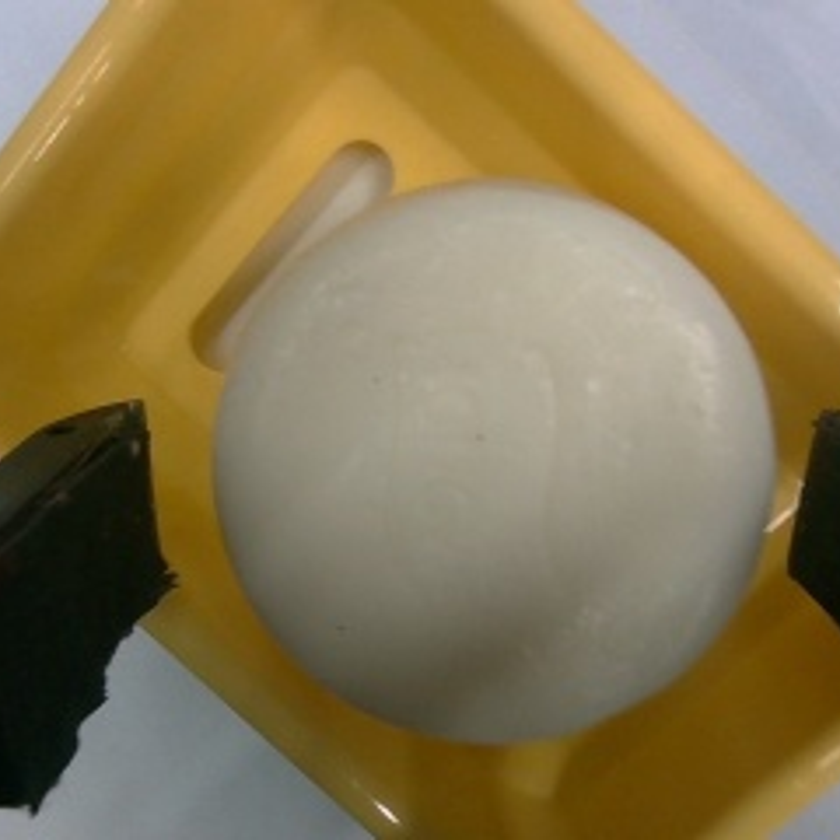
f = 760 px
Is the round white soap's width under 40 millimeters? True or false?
false

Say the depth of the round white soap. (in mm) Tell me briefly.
Estimated at 80 millimeters.

